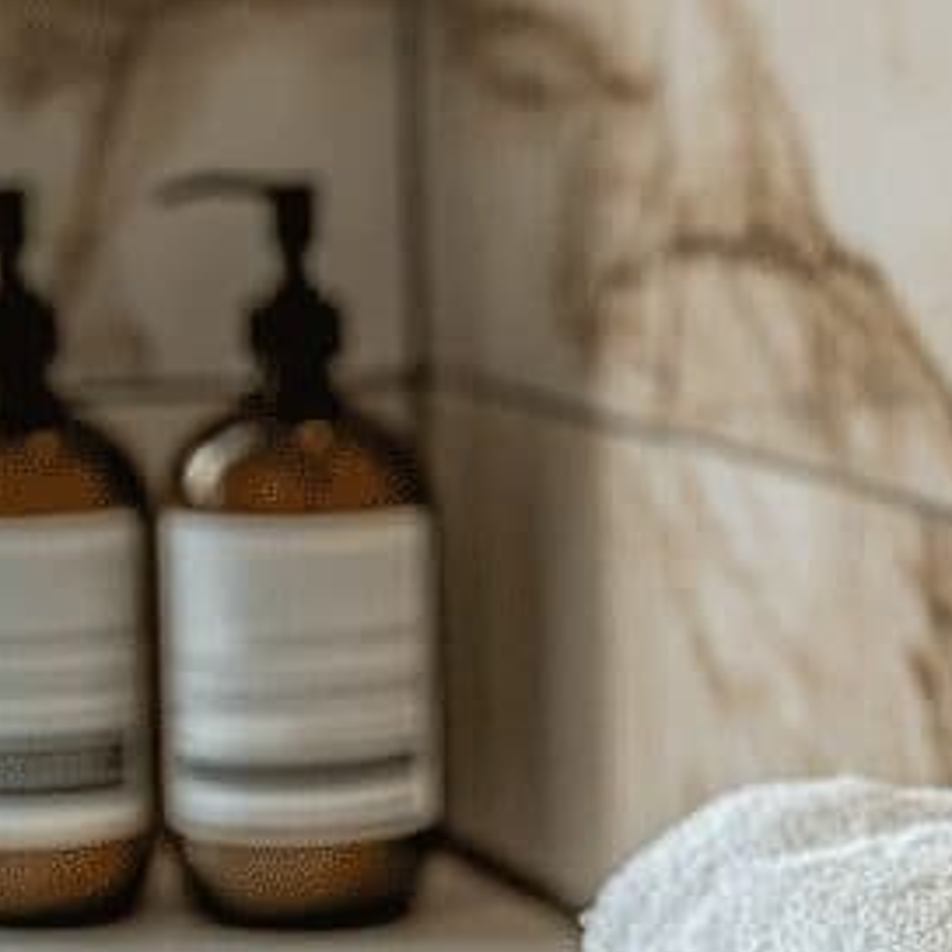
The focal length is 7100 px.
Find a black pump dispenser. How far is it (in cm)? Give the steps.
Position in the image: (292, 302)
Edge pixels: (250, 176), (316, 411)
Size in pixels = √((316 - 250)² + (411 - 176)²) = 244 px
Physical size ≈ 6.9 cm
Distance from the camera = focal length · physical size / size in pixels = 7100 · 6.9 / 244 = 200.8 cm
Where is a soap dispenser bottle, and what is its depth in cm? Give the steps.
Position in the image: (299, 621)
Edge pixels: (281, 183), (313, 929)
Size in pixels = √((313 - 281)² + (929 - 183)²) = 747 px
Physical size ≈ 20.9 cm
Distance from the camera = focal length · physical size / size in pixels = 7100 · 20.9 / 747 = 198.6 cm
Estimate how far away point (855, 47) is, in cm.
182.7
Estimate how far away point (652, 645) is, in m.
1.991
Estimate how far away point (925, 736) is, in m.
1.802
